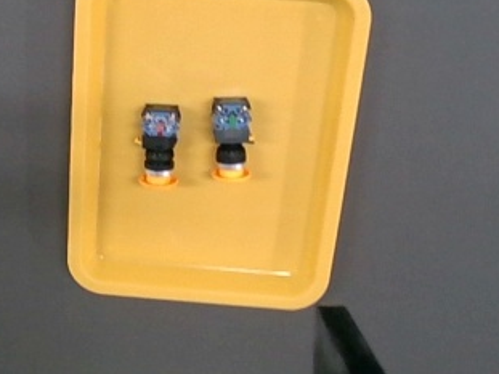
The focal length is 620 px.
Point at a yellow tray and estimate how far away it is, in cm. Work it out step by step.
Pixel: (166, 34)
Opposite edges: (72, 124), (350, 147)
Size in pixels = sqrt((350 - 72)**2 + (147 - 124)**2) = 279 px
True size ~ 26.4 cm
Distance from the camera = focal length * true size / size in pixels = 620 * 26.4 / 279 = 58.7 cm
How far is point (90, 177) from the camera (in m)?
0.617
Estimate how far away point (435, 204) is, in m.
0.627
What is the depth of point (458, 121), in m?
0.602
